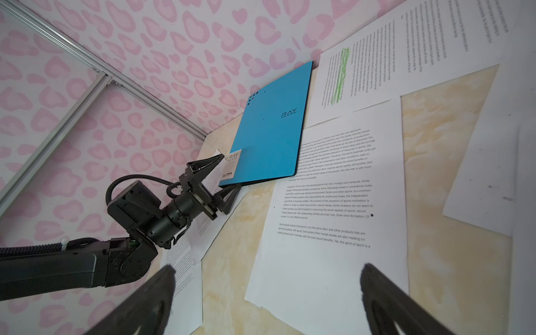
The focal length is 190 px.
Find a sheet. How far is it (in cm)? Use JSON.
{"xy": [335, 224], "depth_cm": 24.6}
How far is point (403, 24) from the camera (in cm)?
31.9
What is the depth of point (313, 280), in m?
0.235
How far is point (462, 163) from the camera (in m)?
0.185
